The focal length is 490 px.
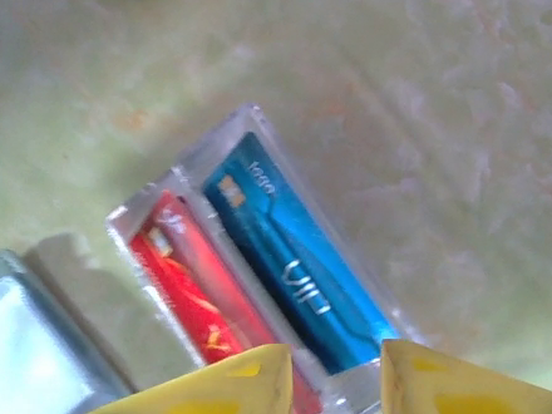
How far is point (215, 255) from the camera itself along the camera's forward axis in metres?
0.17

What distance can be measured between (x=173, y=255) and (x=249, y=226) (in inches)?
1.43

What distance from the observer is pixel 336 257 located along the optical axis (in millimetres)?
157

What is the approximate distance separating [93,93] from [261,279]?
0.412 ft

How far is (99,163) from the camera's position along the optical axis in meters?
0.23

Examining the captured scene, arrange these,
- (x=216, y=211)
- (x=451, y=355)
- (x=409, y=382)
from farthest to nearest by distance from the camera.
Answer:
(x=451, y=355)
(x=216, y=211)
(x=409, y=382)

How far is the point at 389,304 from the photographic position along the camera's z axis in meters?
0.21

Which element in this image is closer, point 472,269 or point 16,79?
point 472,269

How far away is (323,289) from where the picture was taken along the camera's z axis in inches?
6.32

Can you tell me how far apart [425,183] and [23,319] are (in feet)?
0.59

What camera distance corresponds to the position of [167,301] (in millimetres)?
206

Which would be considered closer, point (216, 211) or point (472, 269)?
point (216, 211)

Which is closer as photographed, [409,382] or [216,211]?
[409,382]

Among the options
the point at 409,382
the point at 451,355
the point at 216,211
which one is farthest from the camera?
the point at 451,355

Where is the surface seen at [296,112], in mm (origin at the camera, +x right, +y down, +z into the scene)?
(10, -43, 220)

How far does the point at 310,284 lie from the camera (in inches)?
6.38

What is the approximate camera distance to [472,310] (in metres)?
0.21

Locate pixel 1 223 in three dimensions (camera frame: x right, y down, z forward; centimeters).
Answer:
(-12.1, 0.7, 23.0)

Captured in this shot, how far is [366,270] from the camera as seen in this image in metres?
0.21

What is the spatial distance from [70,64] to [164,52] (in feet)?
0.14

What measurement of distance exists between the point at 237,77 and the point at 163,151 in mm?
47

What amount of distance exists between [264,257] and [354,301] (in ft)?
0.11

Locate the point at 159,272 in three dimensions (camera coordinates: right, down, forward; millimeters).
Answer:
(-45, 26, 200)
